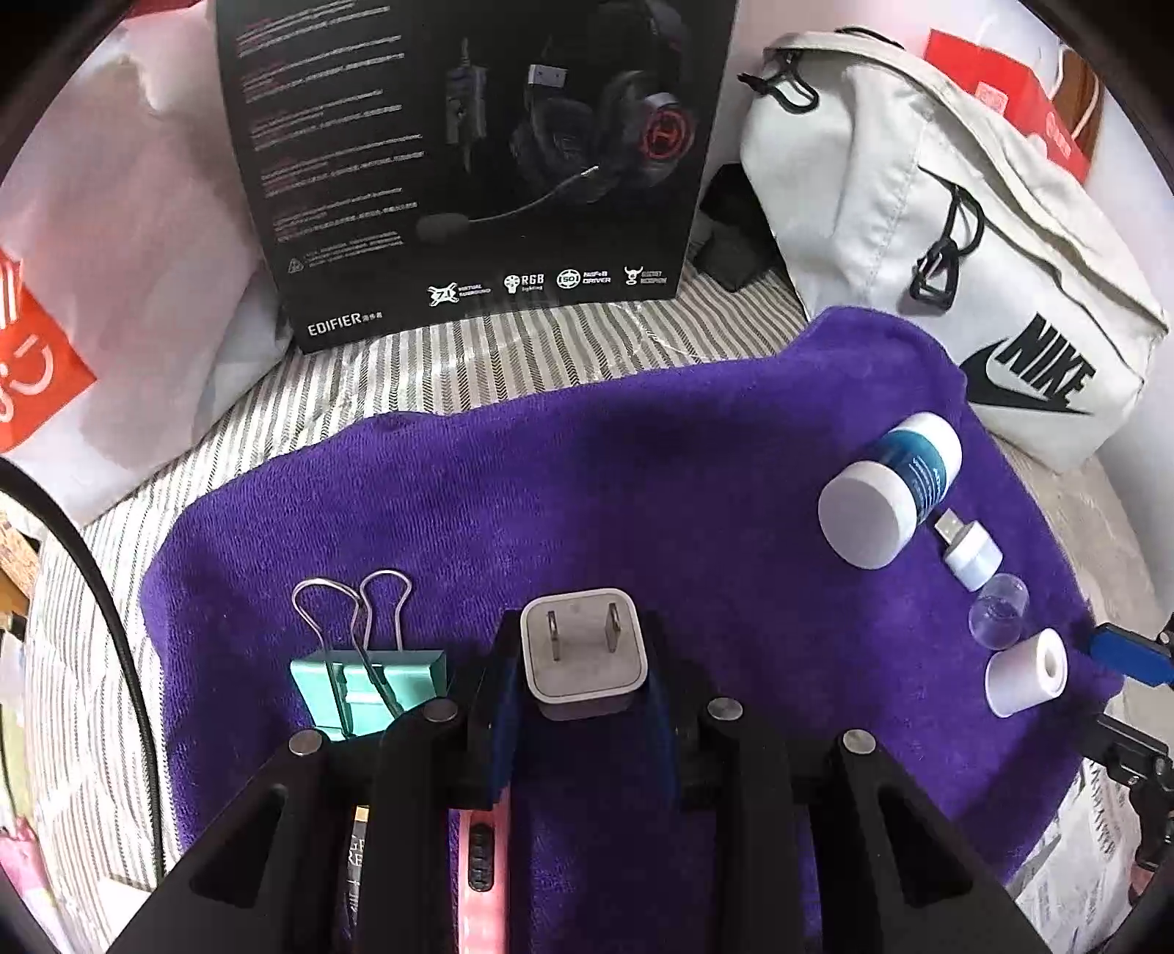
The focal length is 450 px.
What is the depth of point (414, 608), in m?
0.13
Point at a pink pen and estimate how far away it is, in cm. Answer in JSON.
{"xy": [481, 874], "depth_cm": 7.9}
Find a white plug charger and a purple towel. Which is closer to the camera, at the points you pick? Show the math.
White plug charger: pixel (580, 646), depth: about 9.8 cm
Purple towel: pixel (661, 478), depth: about 15.1 cm
Compare the depths: 9.8 < 15.1
Closer: white plug charger
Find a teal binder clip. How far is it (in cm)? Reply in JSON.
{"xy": [367, 679], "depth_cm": 9.8}
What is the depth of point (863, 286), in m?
0.17
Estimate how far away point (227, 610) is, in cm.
10.3
